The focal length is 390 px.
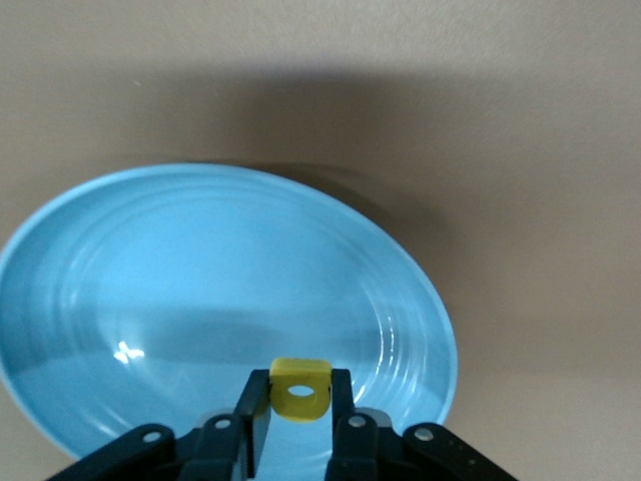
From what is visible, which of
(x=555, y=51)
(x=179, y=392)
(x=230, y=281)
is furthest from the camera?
(x=179, y=392)

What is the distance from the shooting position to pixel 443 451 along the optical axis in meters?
0.10

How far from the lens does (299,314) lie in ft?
0.58

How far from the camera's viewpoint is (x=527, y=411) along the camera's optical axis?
0.21 metres

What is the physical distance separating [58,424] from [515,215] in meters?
0.23

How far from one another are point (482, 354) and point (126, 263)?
17.2 centimetres

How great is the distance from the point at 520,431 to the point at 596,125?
0.17 meters

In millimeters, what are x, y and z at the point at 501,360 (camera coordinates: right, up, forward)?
(89, -58, 194)

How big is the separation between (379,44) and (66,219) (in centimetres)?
13.1

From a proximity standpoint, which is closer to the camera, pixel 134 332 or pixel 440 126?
pixel 440 126

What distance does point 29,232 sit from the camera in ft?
0.45

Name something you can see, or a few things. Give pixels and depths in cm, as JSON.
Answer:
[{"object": "blue plate", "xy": [100, 301], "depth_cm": 17.4}]

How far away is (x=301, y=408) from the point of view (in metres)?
0.15

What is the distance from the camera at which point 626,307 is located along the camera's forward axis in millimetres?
178

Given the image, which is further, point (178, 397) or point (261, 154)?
point (178, 397)

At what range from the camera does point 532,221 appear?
160 mm

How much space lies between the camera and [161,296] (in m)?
0.17

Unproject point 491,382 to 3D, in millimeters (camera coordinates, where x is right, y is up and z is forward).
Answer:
(87, -72, 201)
